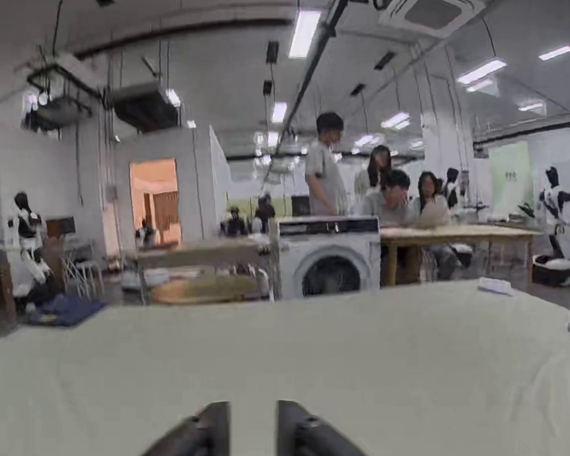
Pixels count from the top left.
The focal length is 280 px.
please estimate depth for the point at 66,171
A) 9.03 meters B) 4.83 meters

B

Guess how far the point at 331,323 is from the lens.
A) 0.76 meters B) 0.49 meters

A

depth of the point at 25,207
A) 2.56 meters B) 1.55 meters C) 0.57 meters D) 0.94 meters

A

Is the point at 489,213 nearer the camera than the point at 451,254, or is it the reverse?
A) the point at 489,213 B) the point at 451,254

B

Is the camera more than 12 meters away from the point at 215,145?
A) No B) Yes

A

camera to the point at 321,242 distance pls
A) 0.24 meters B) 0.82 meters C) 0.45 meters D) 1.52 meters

D

